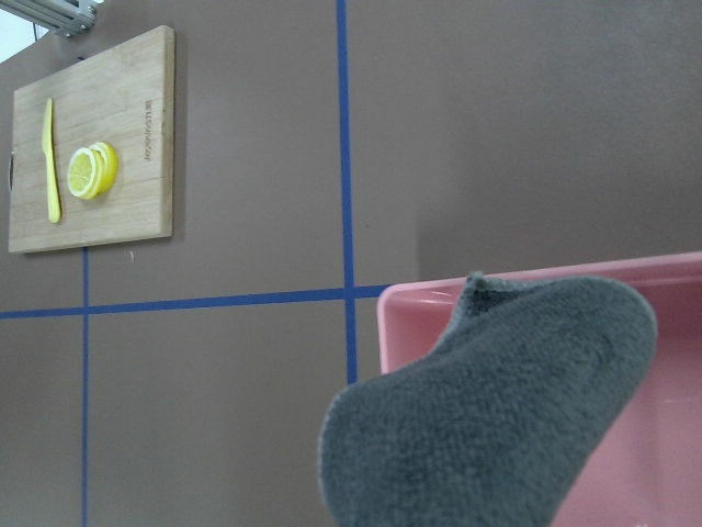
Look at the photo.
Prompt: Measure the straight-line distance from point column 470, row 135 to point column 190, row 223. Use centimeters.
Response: 32 cm

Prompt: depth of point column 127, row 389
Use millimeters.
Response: 596 mm

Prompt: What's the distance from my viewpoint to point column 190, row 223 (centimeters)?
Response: 55 cm

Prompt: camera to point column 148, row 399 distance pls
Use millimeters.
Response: 575 mm

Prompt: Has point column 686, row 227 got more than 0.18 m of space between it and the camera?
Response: Yes

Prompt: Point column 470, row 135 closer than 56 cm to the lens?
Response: Yes

